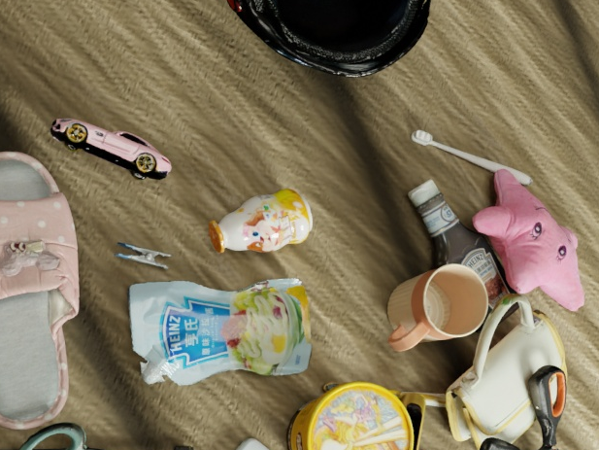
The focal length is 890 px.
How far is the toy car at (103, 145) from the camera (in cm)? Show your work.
Endpoints: (53, 120), (171, 170)
True size ≈ 13.2 cm
Size in pixels = sqrt((171 - 53)^2 + (170 - 120)^2) = 128 px
Depth = focal length * true size / size in pixels = 890 * 13.2 / 128 = 91.8 cm
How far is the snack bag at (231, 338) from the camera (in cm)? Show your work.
Endpoints: (131, 334), (310, 326)
True size ≈ 19.3 cm
Size in pixels = sqrt((310 - 131)^2 + (334 - 326)^2) = 179 px
Depth = focal length * true size / size in pixels = 890 * 19.3 / 179 = 96.0 cm
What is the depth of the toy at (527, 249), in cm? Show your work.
Endpoints: (485, 207), (584, 304)
True size ≈ 17.4 cm
Size in pixels = sqrt((584 - 485)^2 + (304 - 207)^2) = 139 px
Depth = focal length * true size / size in pixels = 890 * 17.4 / 139 = 111.4 cm
